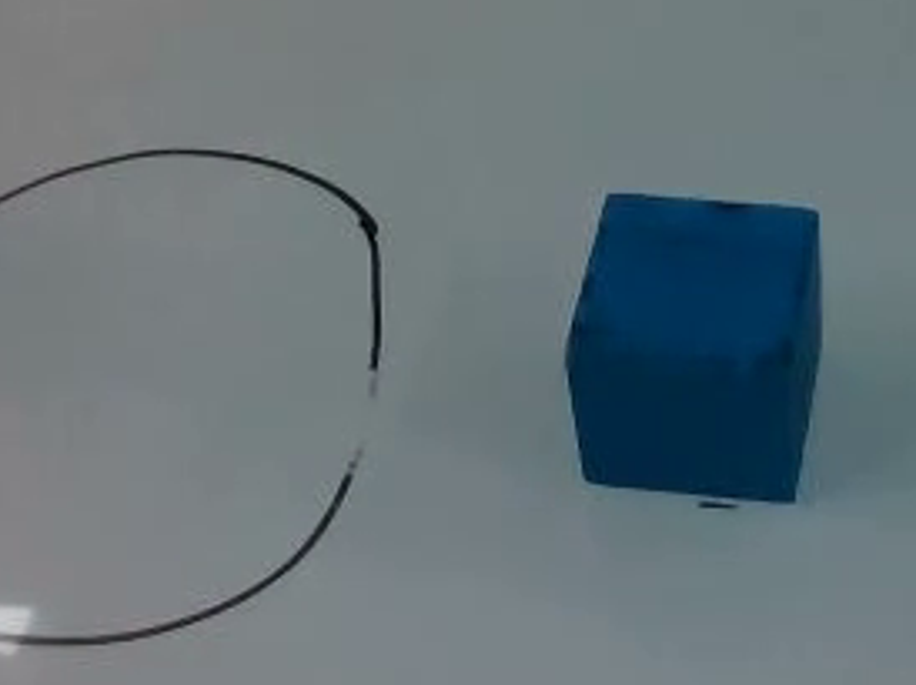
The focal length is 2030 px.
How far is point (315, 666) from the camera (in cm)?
45.7
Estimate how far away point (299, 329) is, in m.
0.52
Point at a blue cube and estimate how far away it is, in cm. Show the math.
Pixel: (693, 352)
Endpoints: (682, 494), (704, 201)
Apparent size = √((704 - 682)² + (494 - 201)²) = 294 px
True size ≈ 6.9 cm
Depth = focal length · true size / apparent size = 2030 · 6.9 / 294 = 47.6 cm
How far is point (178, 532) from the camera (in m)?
0.48
